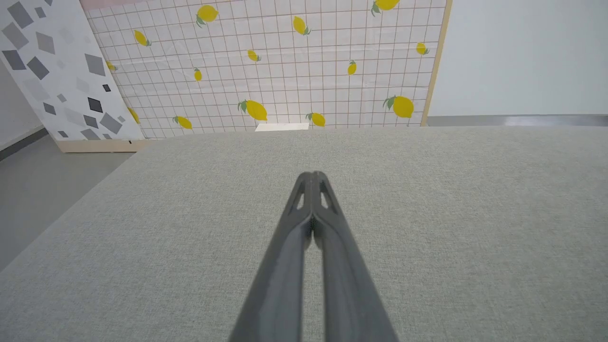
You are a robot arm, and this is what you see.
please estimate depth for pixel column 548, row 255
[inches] 7.9 inches
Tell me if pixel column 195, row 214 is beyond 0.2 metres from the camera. yes
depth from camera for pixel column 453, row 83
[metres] 1.015 metres
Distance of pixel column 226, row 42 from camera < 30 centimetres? no
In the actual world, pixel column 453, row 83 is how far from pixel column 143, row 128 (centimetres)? 144.4 centimetres
